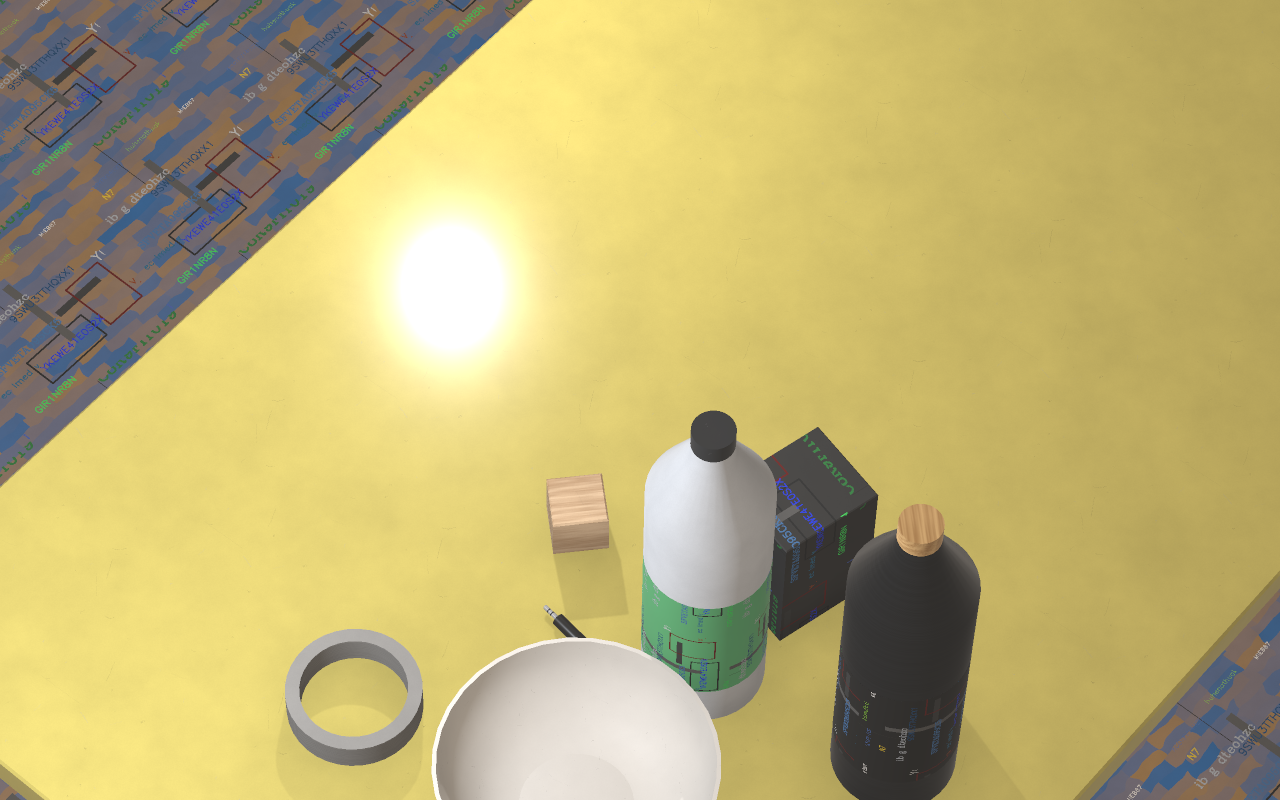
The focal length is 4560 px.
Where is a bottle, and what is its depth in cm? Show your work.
Position in the image: (904, 661)
Edges: (840, 646), (970, 659)
Size in pixels = sqrt((970 - 840)**2 + (659 - 646)**2) = 131 px
Real size ~ 8.7 cm
Depth = focal length * real size / size in pixels = 4560 * 8.7 / 131 = 302.8 cm
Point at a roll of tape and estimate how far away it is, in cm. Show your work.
Position in the image: (343, 650)
Edges: (285, 697), (422, 697)
Size in pixels = 422 - 285 = 137 px
Real size ~ 9.5 cm
Depth = focal length * real size / size in pixels = 4560 * 9.5 / 137 = 316.2 cm
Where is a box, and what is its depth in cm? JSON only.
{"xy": [815, 529], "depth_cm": 313.4}
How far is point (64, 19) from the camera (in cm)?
470.4
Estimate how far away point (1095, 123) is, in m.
3.476
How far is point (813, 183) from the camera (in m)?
3.443
